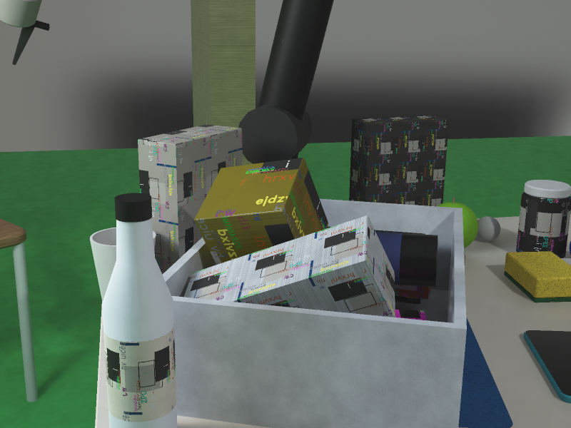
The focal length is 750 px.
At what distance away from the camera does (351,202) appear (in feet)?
3.393

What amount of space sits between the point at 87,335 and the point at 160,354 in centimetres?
178.7

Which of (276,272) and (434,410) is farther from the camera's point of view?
(276,272)

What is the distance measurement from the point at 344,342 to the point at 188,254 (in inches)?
9.10

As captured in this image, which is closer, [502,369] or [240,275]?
[240,275]

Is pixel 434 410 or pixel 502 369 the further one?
pixel 502 369

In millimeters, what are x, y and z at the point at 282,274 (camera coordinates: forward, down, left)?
(713, 58, 3)

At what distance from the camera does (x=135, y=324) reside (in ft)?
2.015

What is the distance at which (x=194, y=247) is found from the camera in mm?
841

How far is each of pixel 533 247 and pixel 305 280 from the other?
59.7cm

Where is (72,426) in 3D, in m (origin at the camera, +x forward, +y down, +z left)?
(1.828, 0.522, 0.522)

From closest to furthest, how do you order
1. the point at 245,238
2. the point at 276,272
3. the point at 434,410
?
the point at 434,410 → the point at 276,272 → the point at 245,238

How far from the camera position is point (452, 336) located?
0.642 m

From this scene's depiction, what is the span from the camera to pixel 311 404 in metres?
0.689

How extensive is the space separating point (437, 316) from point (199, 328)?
0.378 metres

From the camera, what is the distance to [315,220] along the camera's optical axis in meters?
0.841

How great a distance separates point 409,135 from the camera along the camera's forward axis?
4.045ft

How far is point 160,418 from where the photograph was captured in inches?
25.44

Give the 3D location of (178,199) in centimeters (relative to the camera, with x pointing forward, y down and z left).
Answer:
(95.2, -1.9, 13.7)

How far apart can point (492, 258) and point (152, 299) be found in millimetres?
712

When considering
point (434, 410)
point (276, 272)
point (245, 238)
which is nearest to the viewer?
point (434, 410)

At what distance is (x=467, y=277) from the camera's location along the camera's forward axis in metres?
1.095

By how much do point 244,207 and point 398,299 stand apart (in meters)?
0.311
